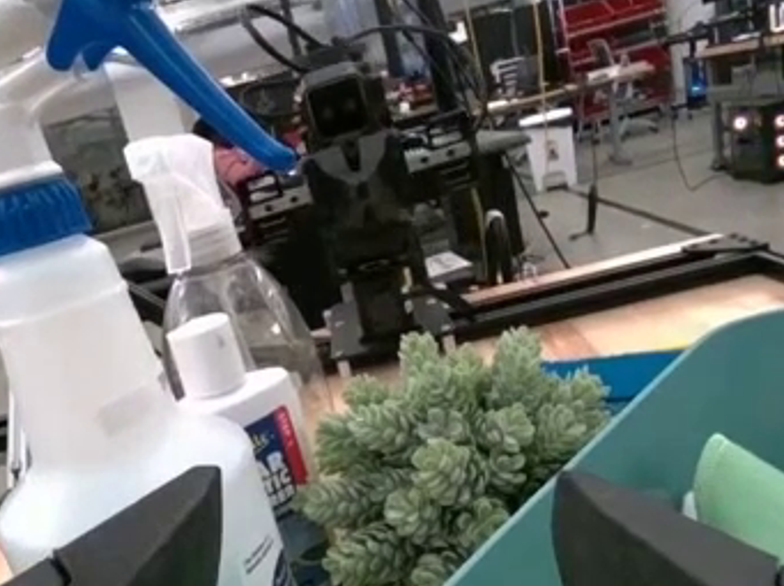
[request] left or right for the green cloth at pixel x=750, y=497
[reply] right
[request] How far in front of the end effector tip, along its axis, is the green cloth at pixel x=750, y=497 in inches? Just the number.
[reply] 4.3
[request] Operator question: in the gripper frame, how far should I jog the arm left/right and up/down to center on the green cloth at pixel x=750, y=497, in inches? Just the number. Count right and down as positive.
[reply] (4.9, 2.5)
